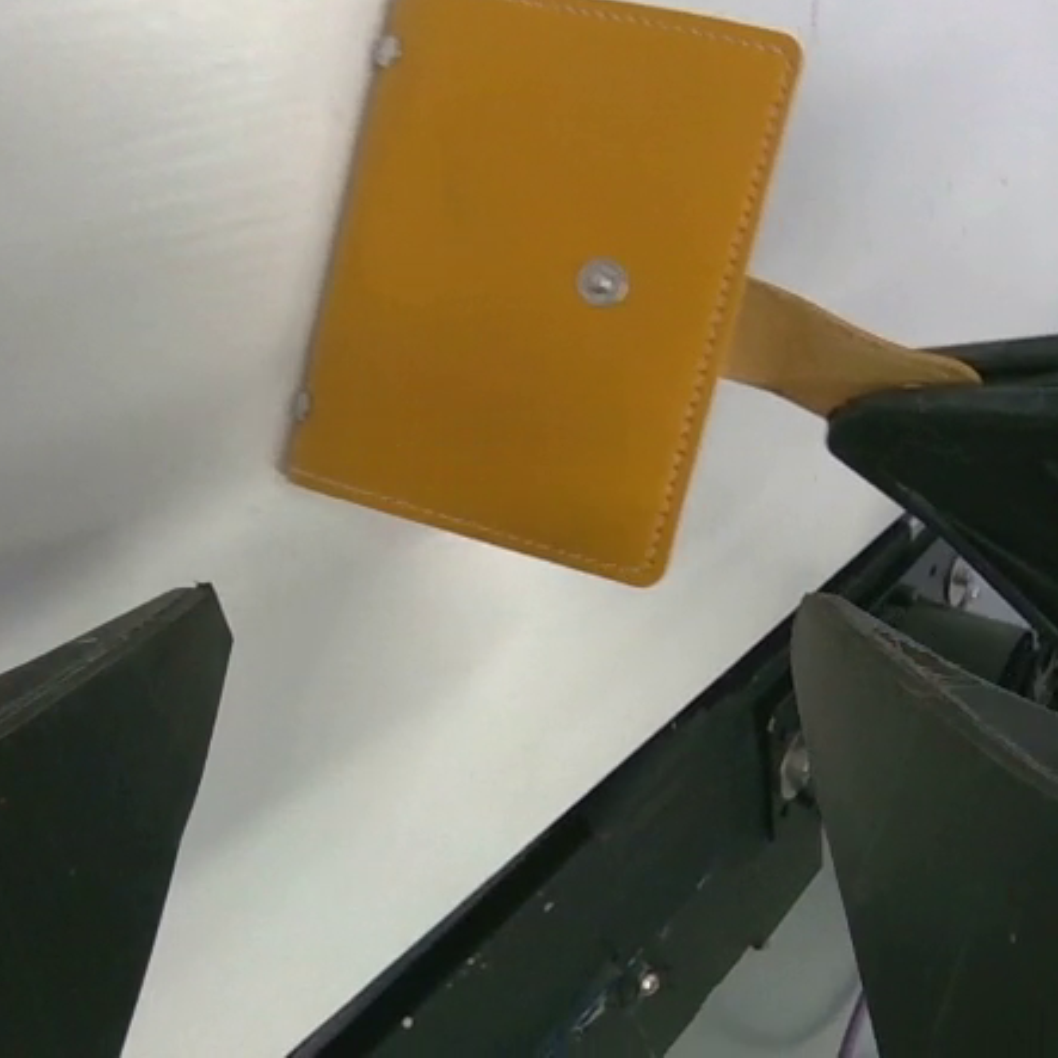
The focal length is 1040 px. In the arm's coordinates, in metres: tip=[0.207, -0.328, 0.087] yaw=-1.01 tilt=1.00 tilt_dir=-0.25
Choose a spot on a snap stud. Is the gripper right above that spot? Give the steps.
Snap stud: pixel (605, 280)
Where the gripper would land: (210, 507)
Error right in the image: about 0.050 m
Error up in the image: about 0.044 m
Image right, in the arm's axes = (cos(yaw), sin(yaw)) = (cos(-1.01), sin(-1.01)) = (0.532, -0.847)
Image up, in the arm's axes = (-sin(yaw), cos(yaw)) = (0.847, 0.532)
Move = error right * image right + error up * image up = 0.050 * (0.532, -0.847) + 0.044 * (0.847, 0.532) = (0.064, -0.019) m
Goal = tip + move = (0.207, -0.328) + (0.064, -0.019) = (0.271, -0.347) m
Length of the move = sqrt(0.064^2 + (-0.019)^2) = 0.067 m
Lined up (within 0.02 m)? 0.067 >= 0.02, so no
